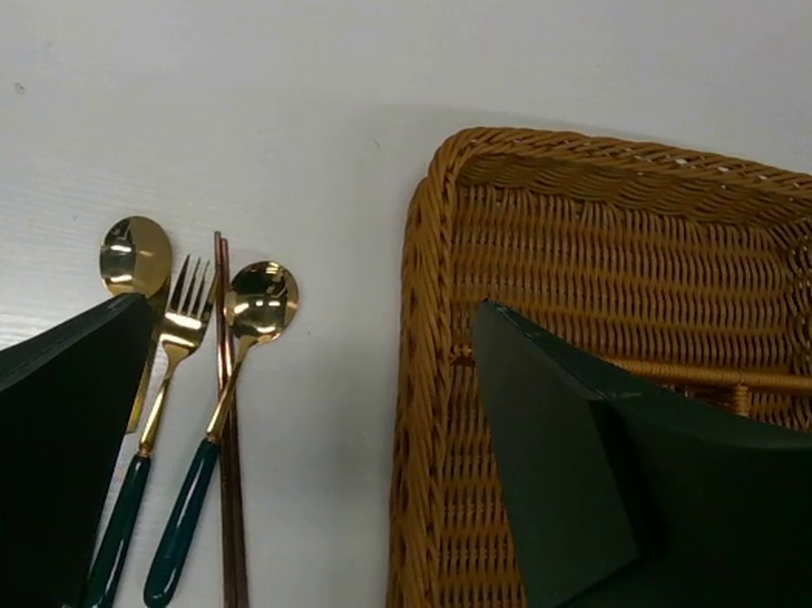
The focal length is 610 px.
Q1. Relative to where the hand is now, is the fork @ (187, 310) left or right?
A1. left

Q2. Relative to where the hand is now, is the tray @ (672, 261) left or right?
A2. right

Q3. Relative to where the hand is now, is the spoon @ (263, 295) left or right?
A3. left

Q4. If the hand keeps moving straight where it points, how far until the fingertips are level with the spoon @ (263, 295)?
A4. 11.1 centimetres

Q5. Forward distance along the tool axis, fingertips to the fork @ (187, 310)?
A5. 10.3 centimetres

